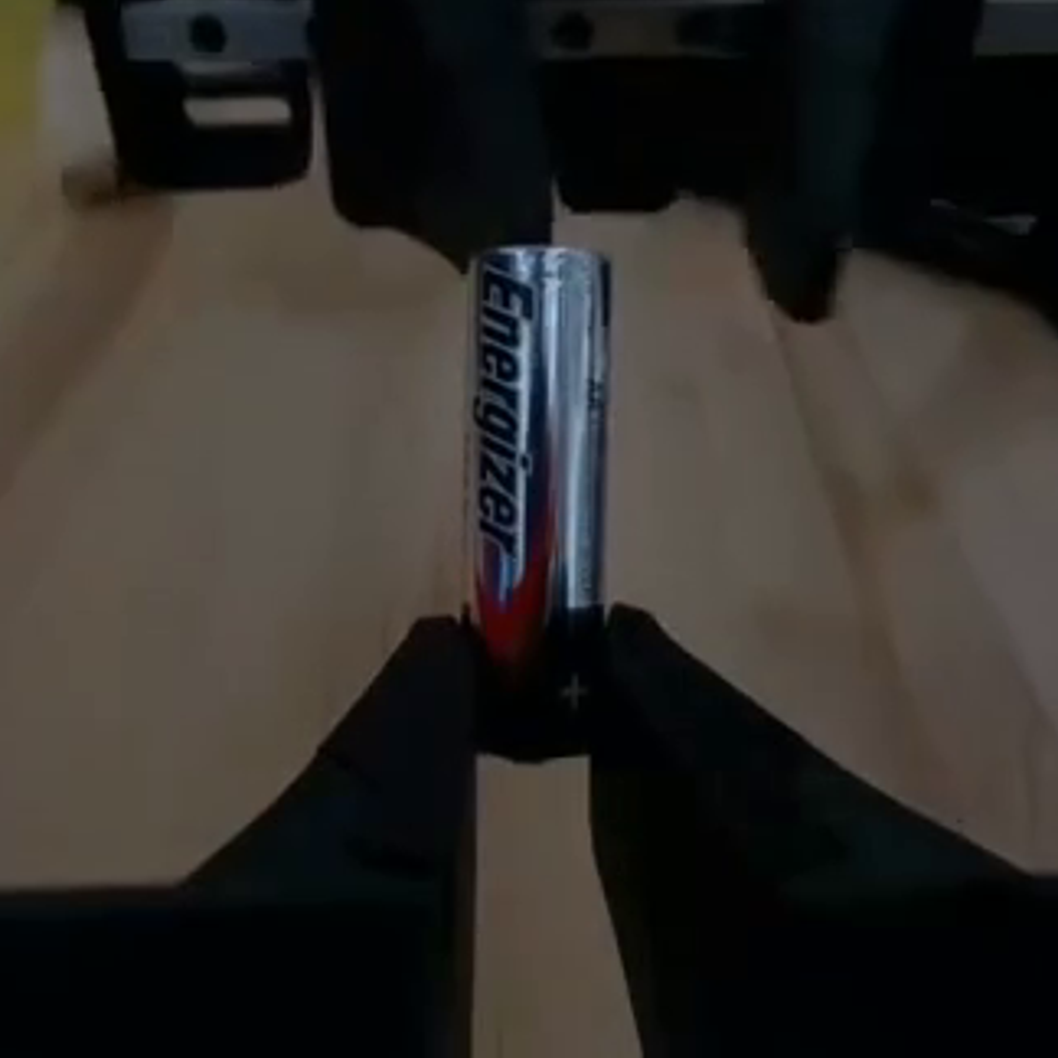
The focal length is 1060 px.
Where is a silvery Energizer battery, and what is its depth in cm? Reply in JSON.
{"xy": [540, 285], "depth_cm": 9.7}
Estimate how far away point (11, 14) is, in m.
0.415
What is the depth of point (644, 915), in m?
0.082
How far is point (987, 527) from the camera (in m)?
0.390
